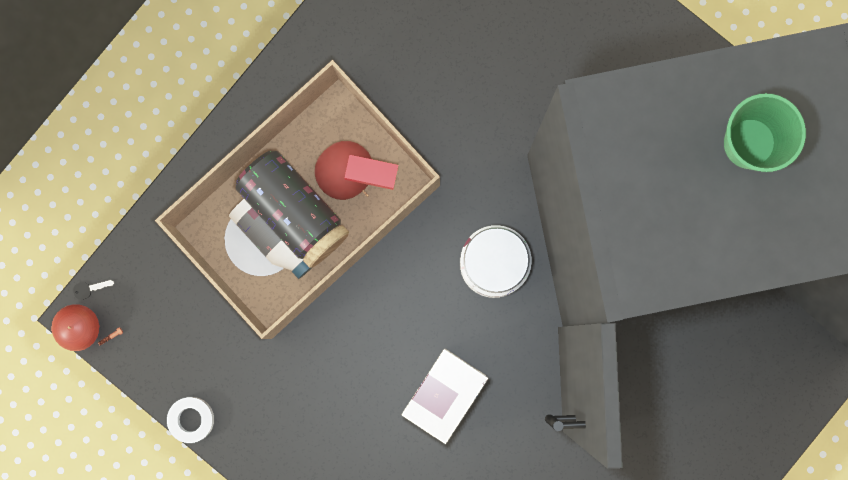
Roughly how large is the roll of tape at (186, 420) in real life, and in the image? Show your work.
Actual span ≈ 6.0 cm
Edges: (167, 420), (213, 420)
Apparent span = 213 - 167 = 46 px
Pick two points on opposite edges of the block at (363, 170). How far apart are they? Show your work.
Actual span ≈ 6.2 cm
Edges: (347, 167), (395, 177)
Apparent span = √((395 - 347)² + (177 - 167)²) = 49 px
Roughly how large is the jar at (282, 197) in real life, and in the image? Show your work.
Actual span ≈ 15.1 cm
Edges: (251, 163), (331, 252)
Apparent span = √((331 - 251)² + (252 - 163)²) = 120 px
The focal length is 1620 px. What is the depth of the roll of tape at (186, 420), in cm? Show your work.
Distance = focal length × actual span / apparent span = 1620 × 6.0 / 46 = 211.3 cm
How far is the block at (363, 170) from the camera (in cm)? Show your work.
Distance = focal length × actual span / apparent span = 1620 × 6.2 / 49 = 205.0 cm
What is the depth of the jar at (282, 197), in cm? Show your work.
Distance = focal length × actual span / apparent span = 1620 × 15.1 / 120 = 203.8 cm
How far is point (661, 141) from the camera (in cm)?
154.5
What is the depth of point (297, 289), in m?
2.139
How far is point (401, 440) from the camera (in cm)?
212.8
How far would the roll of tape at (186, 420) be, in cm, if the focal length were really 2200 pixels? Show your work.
Distance = focal length × actual span / apparent span = 2200 × 6.0 / 46 = 287.0 cm
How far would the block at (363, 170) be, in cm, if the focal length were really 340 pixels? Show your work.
Distance = focal length × actual span / apparent span = 340 × 6.2 / 49 = 43.0 cm
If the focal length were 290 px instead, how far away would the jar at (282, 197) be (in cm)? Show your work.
Distance = focal length × actual span / apparent span = 290 × 15.1 / 120 = 36.5 cm
